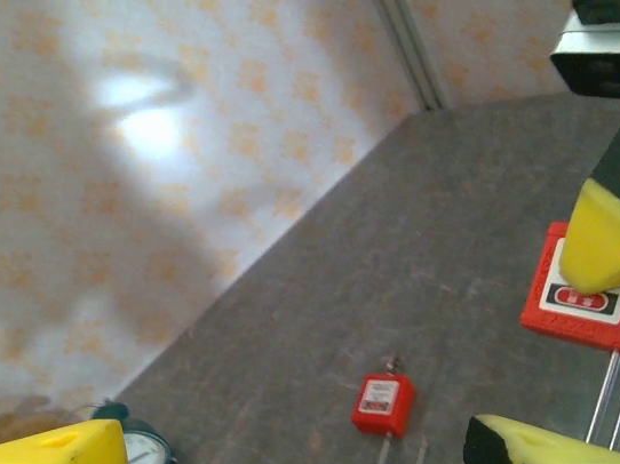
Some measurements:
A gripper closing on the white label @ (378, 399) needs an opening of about 2.6 centimetres.
